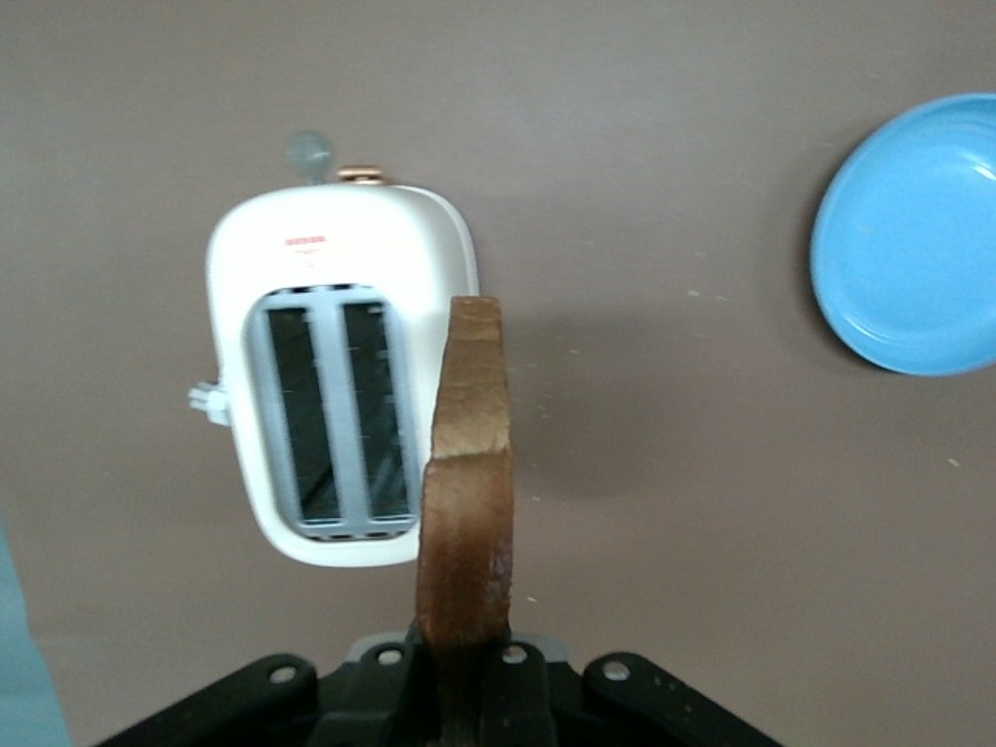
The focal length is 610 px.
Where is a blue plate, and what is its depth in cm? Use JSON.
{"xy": [904, 234], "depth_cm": 44.8}
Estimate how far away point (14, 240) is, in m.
0.47
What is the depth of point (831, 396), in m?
0.49
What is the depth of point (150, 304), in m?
0.48
